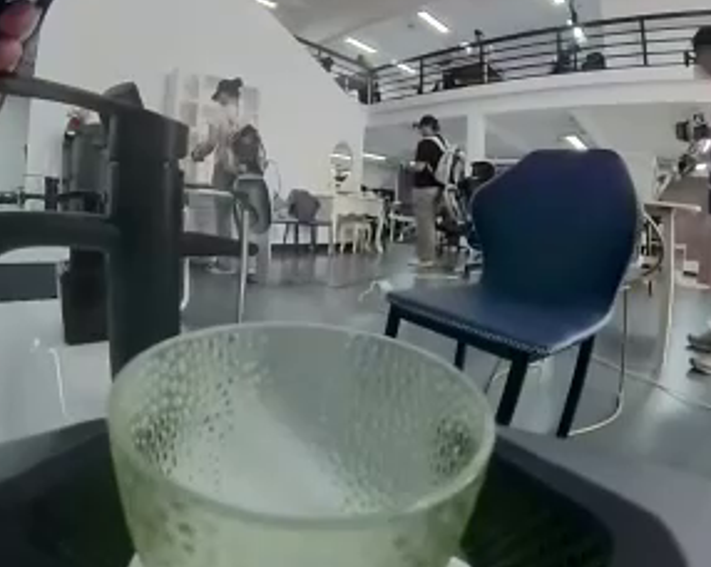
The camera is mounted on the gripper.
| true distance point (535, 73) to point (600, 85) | 5.1 ft |
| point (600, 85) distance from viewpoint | 14.6 ft |
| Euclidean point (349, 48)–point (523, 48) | 14.8 ft |
